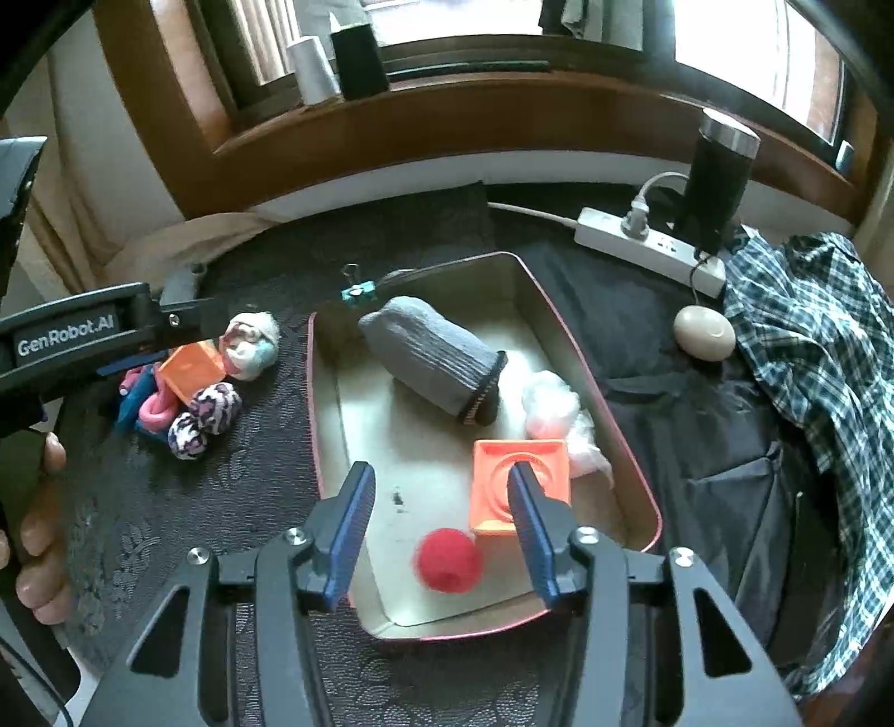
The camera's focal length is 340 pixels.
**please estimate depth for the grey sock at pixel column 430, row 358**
22.9 centimeters

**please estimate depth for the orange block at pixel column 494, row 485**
17.8 centimeters

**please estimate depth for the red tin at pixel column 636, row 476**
16.4 centimeters

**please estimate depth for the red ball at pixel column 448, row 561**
17.3 centimeters

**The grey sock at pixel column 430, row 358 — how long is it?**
10.7 centimeters

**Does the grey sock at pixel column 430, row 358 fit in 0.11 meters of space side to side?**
yep

